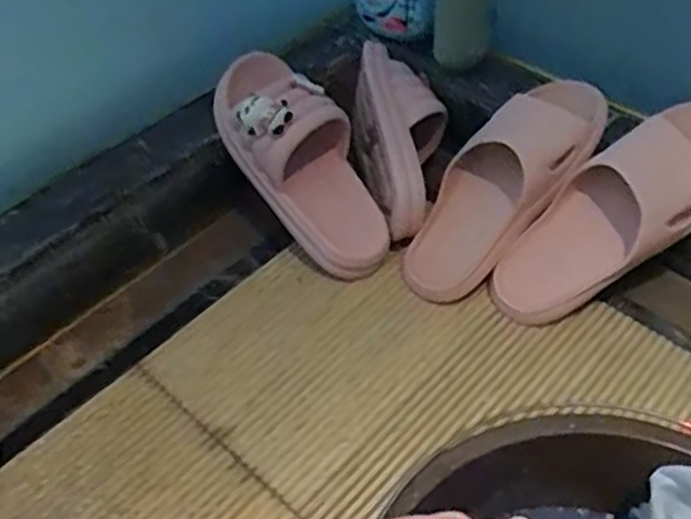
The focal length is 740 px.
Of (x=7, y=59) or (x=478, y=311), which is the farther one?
(x=478, y=311)

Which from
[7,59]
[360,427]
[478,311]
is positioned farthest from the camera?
[478,311]

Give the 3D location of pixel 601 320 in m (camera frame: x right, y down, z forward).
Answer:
(0.239, 0.057, 0.690)

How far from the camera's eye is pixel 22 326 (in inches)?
26.21

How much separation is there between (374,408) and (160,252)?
0.898 ft

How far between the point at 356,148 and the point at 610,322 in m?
0.32

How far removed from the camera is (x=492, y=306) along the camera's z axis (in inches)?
27.55

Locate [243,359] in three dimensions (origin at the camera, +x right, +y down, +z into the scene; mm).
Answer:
(-93, 92, 676)

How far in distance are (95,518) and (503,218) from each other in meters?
0.44

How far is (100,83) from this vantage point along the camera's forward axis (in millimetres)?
630

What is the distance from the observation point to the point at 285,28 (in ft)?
2.60

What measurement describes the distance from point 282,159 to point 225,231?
12.1 centimetres

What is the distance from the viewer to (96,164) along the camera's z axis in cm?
70.0

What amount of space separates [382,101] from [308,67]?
0.326ft

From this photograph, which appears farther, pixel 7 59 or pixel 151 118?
pixel 151 118

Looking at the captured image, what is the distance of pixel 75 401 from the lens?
0.68 meters

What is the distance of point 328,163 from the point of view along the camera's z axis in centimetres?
72.2

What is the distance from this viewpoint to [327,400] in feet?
2.14

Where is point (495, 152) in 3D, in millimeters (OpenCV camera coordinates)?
(148, -105, 727)

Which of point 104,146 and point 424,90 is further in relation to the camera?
point 424,90

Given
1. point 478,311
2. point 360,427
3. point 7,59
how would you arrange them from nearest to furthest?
point 7,59
point 360,427
point 478,311

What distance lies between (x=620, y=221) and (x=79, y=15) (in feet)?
1.57

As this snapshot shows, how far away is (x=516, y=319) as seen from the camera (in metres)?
0.69
